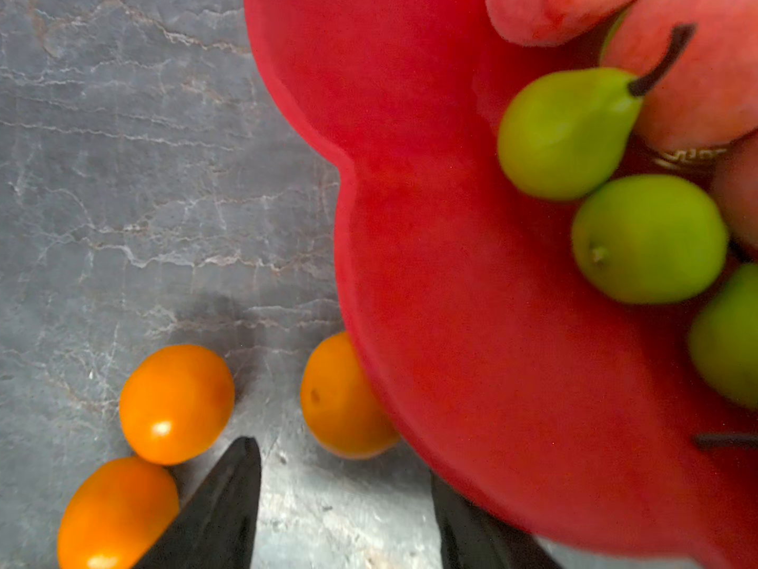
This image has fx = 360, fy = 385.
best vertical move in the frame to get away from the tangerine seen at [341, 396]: down
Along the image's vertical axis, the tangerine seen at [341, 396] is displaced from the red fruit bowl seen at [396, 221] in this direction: down.
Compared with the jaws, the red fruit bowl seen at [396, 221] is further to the right in the image.
